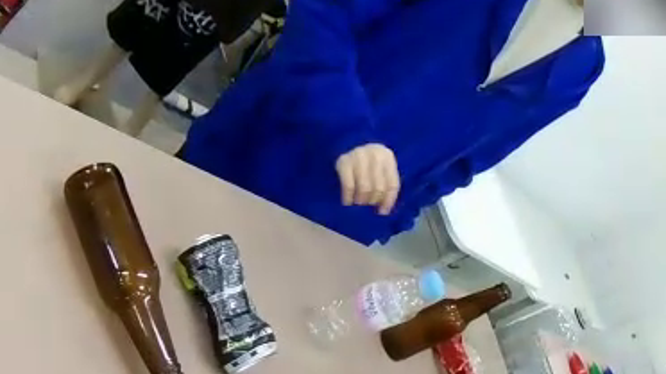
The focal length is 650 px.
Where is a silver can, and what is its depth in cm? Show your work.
Position in the image: (228, 303)
Edges: (199, 241), (254, 363)
Apparent size = √((254 - 199)² + (363 - 241)²) = 134 px
Real size ≈ 12.6 cm
Depth = focal length · real size / apparent size = 650 · 12.6 / 134 = 61.1 cm
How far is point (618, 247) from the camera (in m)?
3.340
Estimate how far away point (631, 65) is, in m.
2.250
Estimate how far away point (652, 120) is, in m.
2.593
